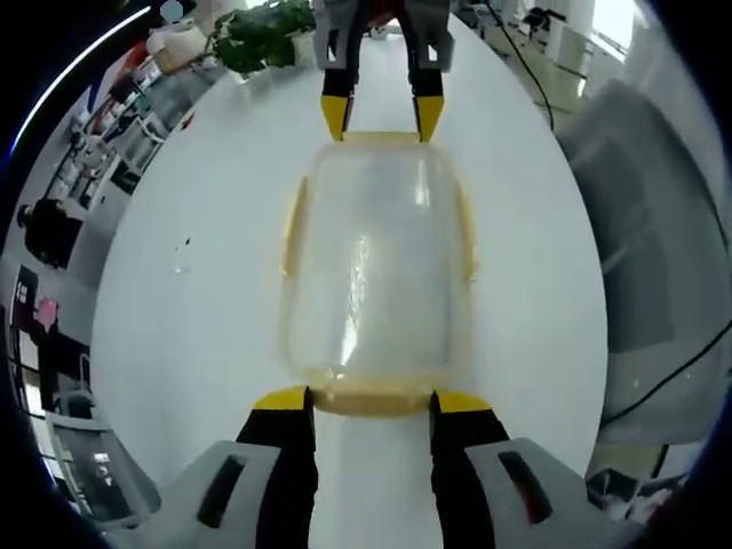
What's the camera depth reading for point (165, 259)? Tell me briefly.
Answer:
12.6 inches.
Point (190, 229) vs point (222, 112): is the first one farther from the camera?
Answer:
no
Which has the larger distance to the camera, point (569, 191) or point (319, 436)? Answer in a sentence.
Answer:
Point (569, 191) is farther.
